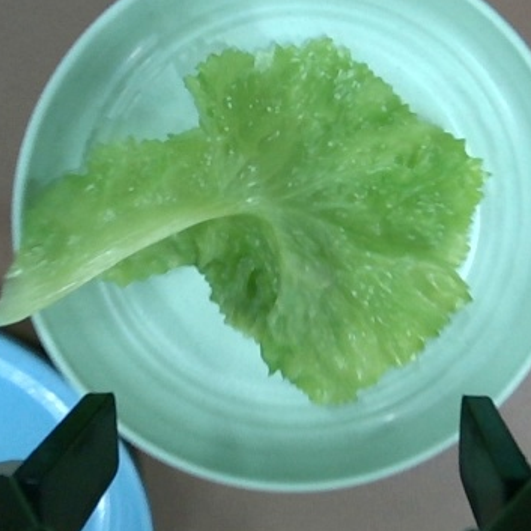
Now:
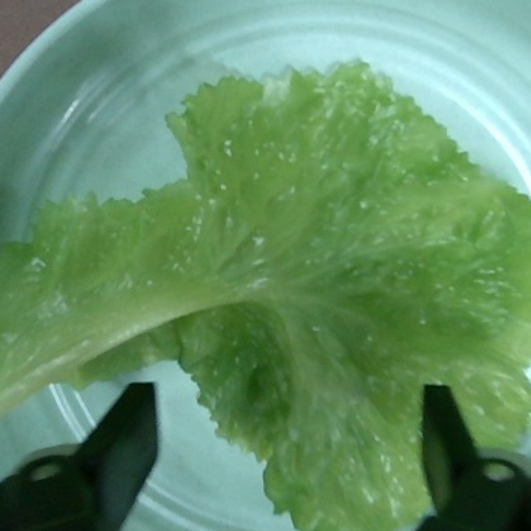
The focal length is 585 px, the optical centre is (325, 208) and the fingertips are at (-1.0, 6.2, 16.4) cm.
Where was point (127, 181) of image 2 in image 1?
[155, 129]
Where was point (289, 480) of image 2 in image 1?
[279, 343]
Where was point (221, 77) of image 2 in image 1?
[223, 50]
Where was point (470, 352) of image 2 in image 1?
[413, 253]
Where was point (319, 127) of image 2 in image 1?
[296, 86]
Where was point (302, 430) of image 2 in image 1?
[286, 304]
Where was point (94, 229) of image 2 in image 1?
[132, 162]
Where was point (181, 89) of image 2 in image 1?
[194, 59]
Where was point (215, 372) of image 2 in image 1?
[223, 274]
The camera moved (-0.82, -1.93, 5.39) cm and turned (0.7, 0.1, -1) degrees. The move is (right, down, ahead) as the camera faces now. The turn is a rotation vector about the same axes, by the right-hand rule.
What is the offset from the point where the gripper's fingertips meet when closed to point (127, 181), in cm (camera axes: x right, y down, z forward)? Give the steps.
Same point in image 1: (155, 129)
Lens distortion: small
Corrected for the turn = (155, 129) rotated by (-0.7, -0.1, 1) degrees = (156, 133)
Shift in y = 133 - 181 = -48 px
Pixels from centre = 133 - 208 = -75 px
Depth = (focal length × move down - pixels from centre × move ahead) / shift = (585 × (-1.93) - (-75) × 5.39) / (-48) = (-1129.05 - (-404.25)) / (-48) = -724.8 / (-48) = 15.1 cm
Right of the camera = (x - centre x) × depth / focal length = (127 - 325) × 15.1 / 585 = -5.1 cm
Down from the camera = (y - centre y) × depth / focal length = (181 - 208) × 15.1 / 585 = -0.7 cm
Offset = (right, down, depth) - fingertips = (-5.1, -0.7, 15.1) - (-1.0, 6.2, 16.4) = (-4.1, -6.9, -1.3) cm
Between the fingers? no
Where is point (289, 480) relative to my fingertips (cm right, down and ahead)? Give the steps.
Same point in image 1: (279, 343)
Lens distortion: small
Corrected for the turn = (279, 343) rotated by (-0.7, -0.1, 1) degrees = (275, 350)
Shift in y = 350 - 480 = -130 px
Pixels from centre = 350 - 208 = 142 px
Depth = (focal length × move down - pixels from centre × move ahead) / shift = (585 × (-1.93) - 142 × 5.39) / (-130) = (-1129.05 - 765.38) / (-130) = -1894.43 / (-130) = 14.6 cm
Right of the camera = (x - centre x) × depth / focal length = (289 - 325) × 14.6 / 585 = -0.9 cm
Down from the camera = (y - centre y) × depth / focal length = (480 - 208) × 14.6 / 585 = 6.8 cm
Offset = (right, down, depth) - fingertips = (-0.9, 6.8, 14.6) - (-1.0, 6.2, 16.4) = (0.1, 0.6, -1.8) cm
Between the fingers? yes
